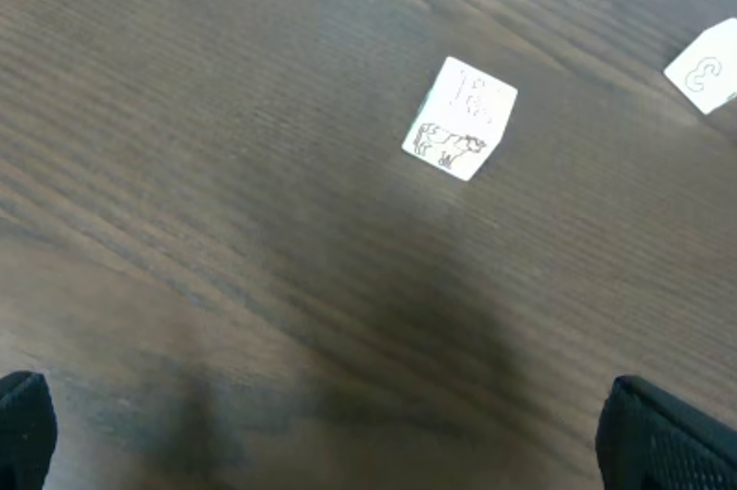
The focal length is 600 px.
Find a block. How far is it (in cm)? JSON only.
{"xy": [457, 129], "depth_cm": 21.9}
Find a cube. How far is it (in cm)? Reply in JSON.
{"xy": [728, 58], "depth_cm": 27.9}
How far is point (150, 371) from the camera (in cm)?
17.9
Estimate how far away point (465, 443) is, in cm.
18.9
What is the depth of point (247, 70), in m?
0.24
